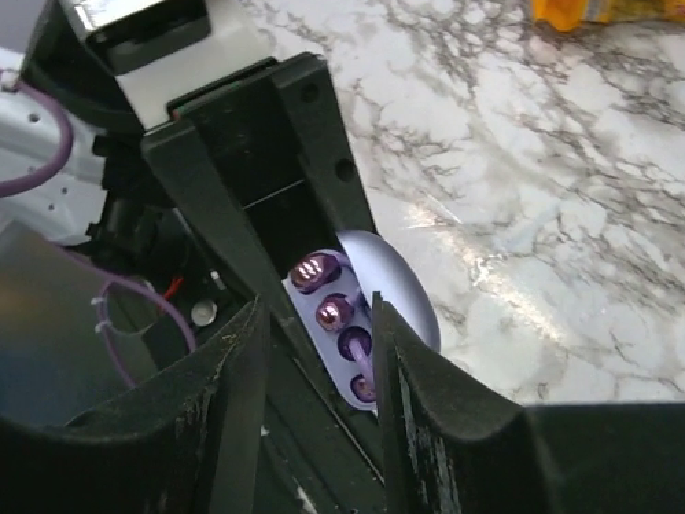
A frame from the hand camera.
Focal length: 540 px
Measured from the camera, the surface at x=0, y=272 sits behind the surface at x=612, y=35 by 20.1 cm.
The surface at x=481, y=286 and the surface at x=83, y=209 sit about 35.6 cm from each other.
Seen from the camera, of the surface at x=481, y=286 and the surface at x=247, y=483 the further one is the surface at x=481, y=286.
From the lens, the surface at x=113, y=412 is about 7.5 cm away.
Checking the surface at x=83, y=209 against the surface at x=291, y=162, the farther from the camera turns out to be the surface at x=83, y=209.
The surface at x=113, y=412 and the surface at x=291, y=162 sit about 16.7 cm from each other.
In the real scene, the surface at x=0, y=272 and the surface at x=247, y=483 are separated by 75.5 cm, point to point.
